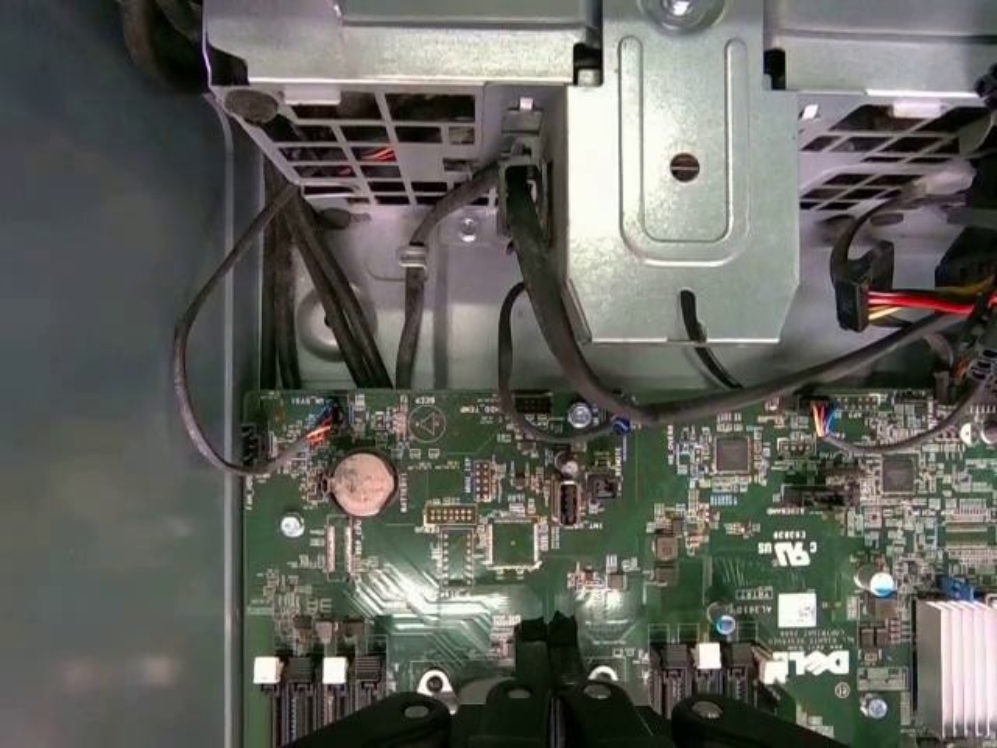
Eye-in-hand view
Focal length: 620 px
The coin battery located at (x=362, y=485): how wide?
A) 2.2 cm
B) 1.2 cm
A
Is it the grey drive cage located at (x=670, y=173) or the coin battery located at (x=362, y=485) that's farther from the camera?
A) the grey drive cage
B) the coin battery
B
